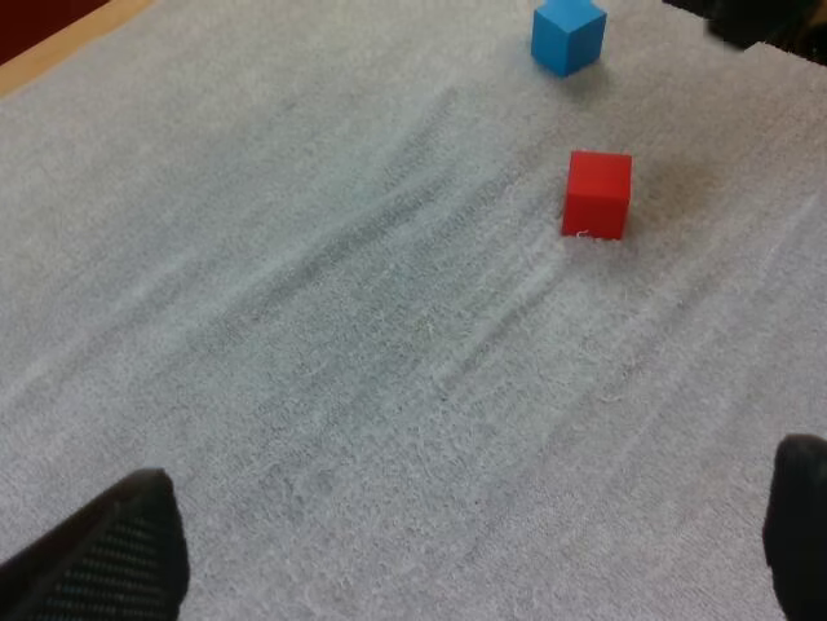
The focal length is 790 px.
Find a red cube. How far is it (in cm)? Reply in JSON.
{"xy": [597, 193], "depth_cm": 49.3}
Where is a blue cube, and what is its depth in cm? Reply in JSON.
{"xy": [567, 34], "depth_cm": 58.9}
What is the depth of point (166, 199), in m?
0.553
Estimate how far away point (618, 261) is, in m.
0.507
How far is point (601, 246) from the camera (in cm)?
51.5
